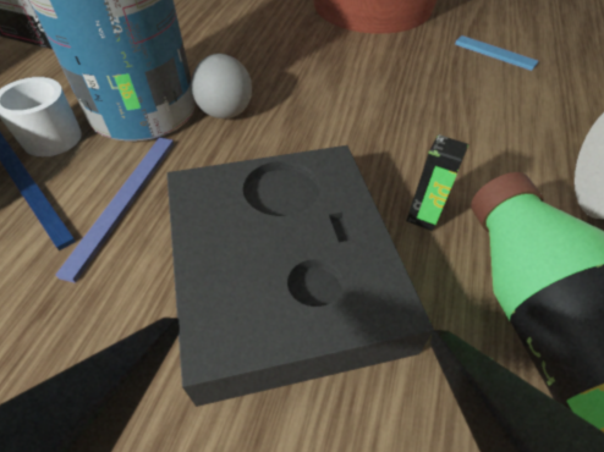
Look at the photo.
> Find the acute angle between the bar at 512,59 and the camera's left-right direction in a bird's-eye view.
about 38 degrees
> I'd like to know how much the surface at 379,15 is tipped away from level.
about 81 degrees
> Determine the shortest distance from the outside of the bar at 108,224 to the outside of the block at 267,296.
about 1.0 inches
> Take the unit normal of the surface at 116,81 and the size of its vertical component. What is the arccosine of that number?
about 90 degrees
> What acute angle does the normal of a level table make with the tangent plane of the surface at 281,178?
about 90 degrees
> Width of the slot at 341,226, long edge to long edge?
about 0.3 inches
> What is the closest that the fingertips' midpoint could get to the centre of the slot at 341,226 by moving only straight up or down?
about 3.1 inches
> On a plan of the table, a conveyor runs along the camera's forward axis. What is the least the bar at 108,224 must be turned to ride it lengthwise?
about 15 degrees
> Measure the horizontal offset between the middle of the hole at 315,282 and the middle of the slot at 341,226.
about 1.3 inches
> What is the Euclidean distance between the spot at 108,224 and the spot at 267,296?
about 4.4 inches
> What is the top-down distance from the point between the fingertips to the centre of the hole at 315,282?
about 1.8 inches
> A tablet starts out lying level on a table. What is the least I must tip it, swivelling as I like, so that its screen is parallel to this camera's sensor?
about 40 degrees
